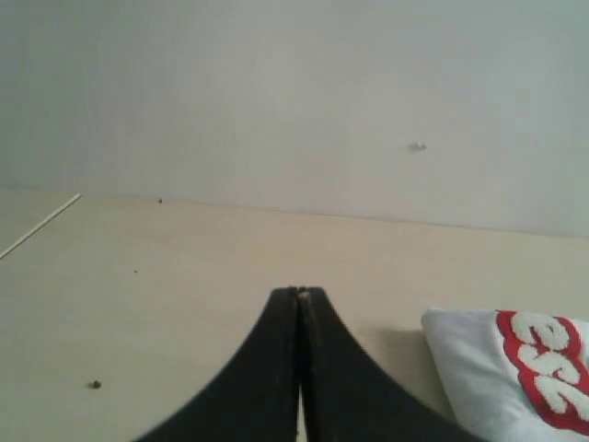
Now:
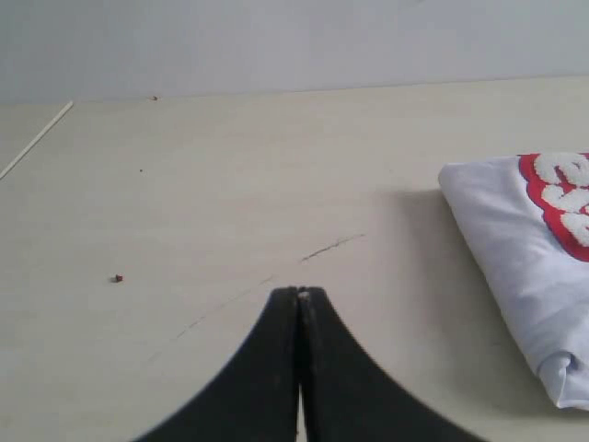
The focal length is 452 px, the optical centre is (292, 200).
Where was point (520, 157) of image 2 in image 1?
[498, 312]
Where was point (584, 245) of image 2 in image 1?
[556, 412]
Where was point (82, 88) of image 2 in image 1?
[93, 183]
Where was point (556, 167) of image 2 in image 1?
[531, 327]
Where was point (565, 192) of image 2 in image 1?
[539, 354]
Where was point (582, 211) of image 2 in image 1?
[554, 375]
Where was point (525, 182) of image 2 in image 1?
[502, 338]
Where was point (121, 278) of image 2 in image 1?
[100, 385]
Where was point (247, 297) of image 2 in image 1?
hidden
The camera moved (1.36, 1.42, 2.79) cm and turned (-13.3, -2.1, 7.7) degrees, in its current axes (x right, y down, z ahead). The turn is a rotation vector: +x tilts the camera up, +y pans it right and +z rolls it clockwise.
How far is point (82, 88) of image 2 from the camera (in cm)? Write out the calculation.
Same point in image 1: (93, 183)
Lens distortion: small
Corrected for the turn = (93, 183) rotated by (13.3, 2.1, -7.7) degrees = (99, 103)
Disparity in x = 99 - 82 = 17 px
Pixels from centre = 99 - 292 = -193 px
Depth = (focal length * move right - pixels from centre * move ahead) / disparity = (452 * 1.36 - (-193) * 2.79) / 17 = (614.72 - (-538.47)) / 17 = 1153.19 / 17 = 67.8 cm
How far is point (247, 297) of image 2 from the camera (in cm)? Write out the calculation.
Same point in image 1: hidden, so can't triangulate
Depth by eye ≈ 35.2 cm
